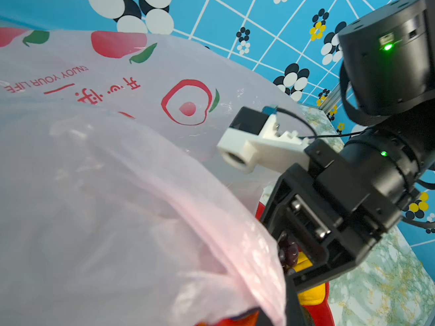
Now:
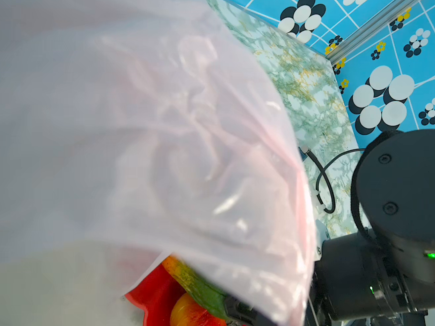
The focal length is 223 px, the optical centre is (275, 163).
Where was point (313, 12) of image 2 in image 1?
[299, 76]
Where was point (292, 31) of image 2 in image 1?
[284, 94]
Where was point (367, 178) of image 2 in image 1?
moved
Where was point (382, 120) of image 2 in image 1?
hidden
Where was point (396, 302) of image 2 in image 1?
moved
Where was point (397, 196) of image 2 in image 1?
moved
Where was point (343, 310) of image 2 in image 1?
moved
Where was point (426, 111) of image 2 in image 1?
hidden
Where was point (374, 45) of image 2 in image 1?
hidden
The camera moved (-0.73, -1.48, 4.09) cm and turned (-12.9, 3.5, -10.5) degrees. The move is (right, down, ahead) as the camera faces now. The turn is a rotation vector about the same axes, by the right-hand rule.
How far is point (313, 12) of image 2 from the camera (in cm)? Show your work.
Match in image 1: (299, 76)
Lens distortion: small, but non-square pixels can throw off triangulation
Depth by eye ~ 67.8 cm
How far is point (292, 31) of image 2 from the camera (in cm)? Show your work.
Match in image 1: (284, 94)
Lens distortion: small, but non-square pixels can throw off triangulation
Depth by eye ~ 72.2 cm
